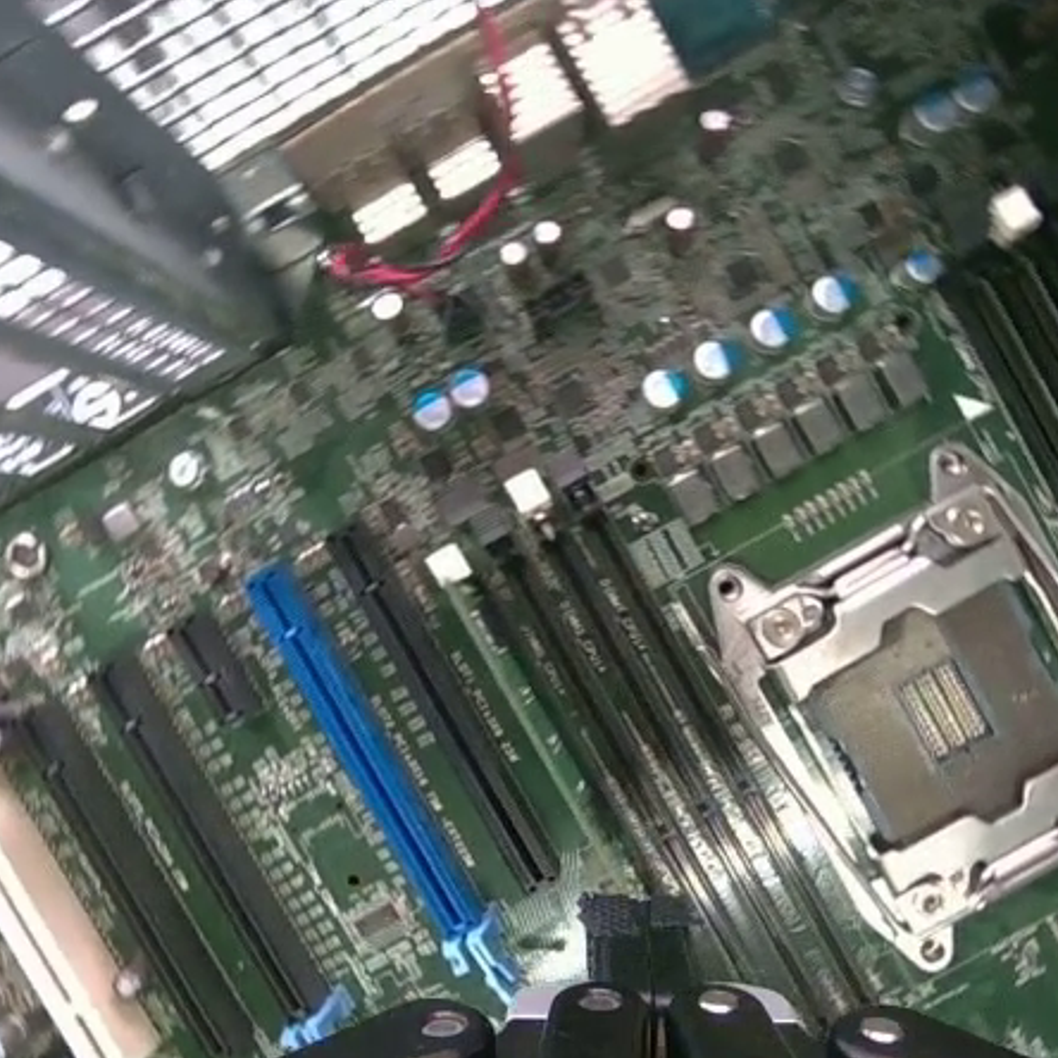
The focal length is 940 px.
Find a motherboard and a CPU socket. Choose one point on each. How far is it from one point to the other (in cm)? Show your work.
Motherboard: at (797, 551), depth ≈ 21.0 cm
CPU socket: at (944, 706), depth ≈ 20.9 cm
Difference across the image ≈ 4.8 cm
Depth difference = 21.0 - 20.9 = 0.1 cm
Total distance = sqrt(difference across the image^2 + depth difference^2) = sqrt(4.8^2 + 0.1^2) = 4.8 cm
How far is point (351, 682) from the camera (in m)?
0.211
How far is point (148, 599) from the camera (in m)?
0.213
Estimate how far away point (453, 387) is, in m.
0.201
